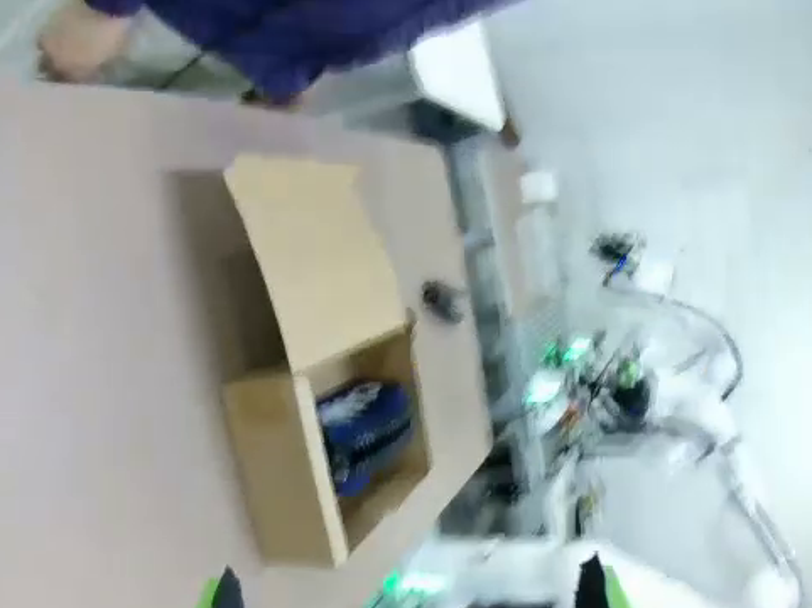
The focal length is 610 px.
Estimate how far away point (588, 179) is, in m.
3.094
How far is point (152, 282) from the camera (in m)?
0.492
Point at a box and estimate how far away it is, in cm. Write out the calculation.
Position in the image: (319, 252)
Edge pixels: (291, 161), (344, 559)
Apparent size = √((344 - 291)² + (559 - 161)²) = 402 px
Real size ≈ 37.7 cm
Depth = focal length · real size / apparent size = 610 · 37.7 / 402 = 57.2 cm
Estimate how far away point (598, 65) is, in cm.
282.4
